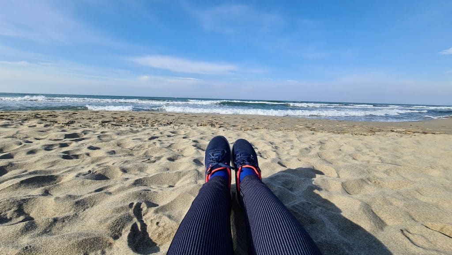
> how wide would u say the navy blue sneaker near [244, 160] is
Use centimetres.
9.4 centimetres
